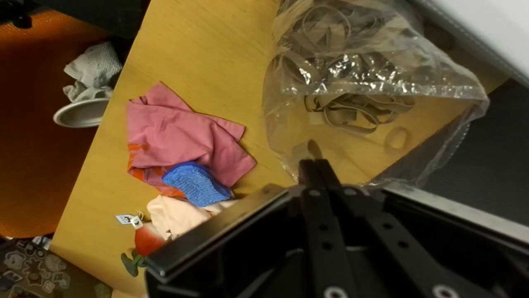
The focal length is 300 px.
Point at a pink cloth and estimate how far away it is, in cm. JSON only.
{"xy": [177, 135], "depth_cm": 48.6}
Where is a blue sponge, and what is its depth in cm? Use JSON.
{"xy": [188, 176], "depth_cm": 47.3}
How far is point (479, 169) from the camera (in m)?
0.45
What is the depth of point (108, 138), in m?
0.55
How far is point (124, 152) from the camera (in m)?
0.57
